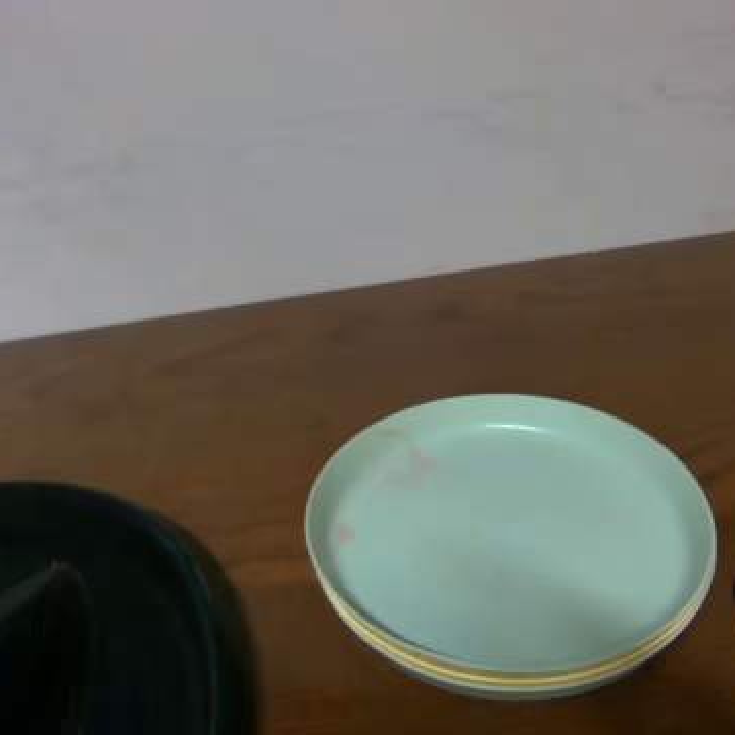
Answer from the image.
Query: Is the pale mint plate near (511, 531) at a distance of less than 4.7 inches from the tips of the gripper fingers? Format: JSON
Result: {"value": false}
